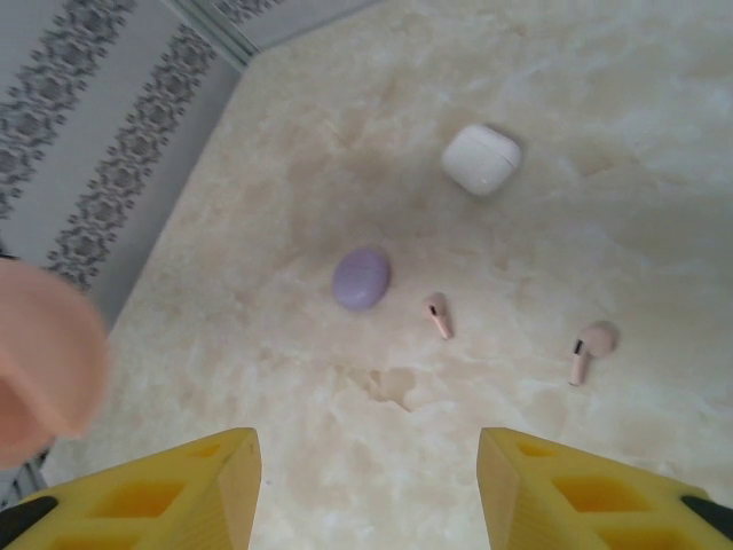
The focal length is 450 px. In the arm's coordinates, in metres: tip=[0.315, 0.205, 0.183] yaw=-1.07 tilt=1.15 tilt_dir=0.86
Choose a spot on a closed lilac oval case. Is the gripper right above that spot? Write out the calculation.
Closed lilac oval case: at (362, 279)
Where the gripper would land: (596, 511)
Gap right in the picture ≈ -0.121 m
Gap up in the picture ≈ 0.165 m
Picture right, in the arm's axes = (cos(yaw), sin(yaw)) = (cos(-1.07), sin(-1.07)) = (0.480, -0.877)
Picture up, in the arm's axes = (-sin(yaw), cos(yaw)) = (0.877, 0.480)
Move = gap right * picture right + gap up * picture up = -0.121 * (0.480, -0.877) + 0.165 * (0.877, 0.480) = (0.087, 0.185) m
Goal = tip + move = (0.315, 0.205) + (0.087, 0.185) = (0.402, 0.390) m
Distance to move = sqrt(0.087^2 + 0.185^2) = 0.204 m
Lined up (within 0.02 m)? 0.204 >= 0.02, so no
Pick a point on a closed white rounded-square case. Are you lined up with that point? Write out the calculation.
Closed white rounded-square case: at (481, 158)
Where the gripper would land: (596, 511)
Gap right in the picture ≈ -0.012 m
Gap up in the picture ≈ 0.221 m
Picture right, in the arm's axes = (cos(yaw), sin(yaw)) = (cos(-1.07), sin(-1.07)) = (0.480, -0.877)
Picture up, in the arm's axes = (-sin(yaw), cos(yaw)) = (0.877, 0.480)
Move = gap right * picture right + gap up * picture up = -0.012 * (0.480, -0.877) + 0.221 * (0.877, 0.480) = (0.188, 0.117) m
Goal = tip + move = (0.315, 0.205) + (0.188, 0.117) = (0.503, 0.322) m
Distance to move = sqrt(0.188^2 + 0.117^2) = 0.221 m
Lined up (within 0.02 m)? 0.221 >= 0.02, so no
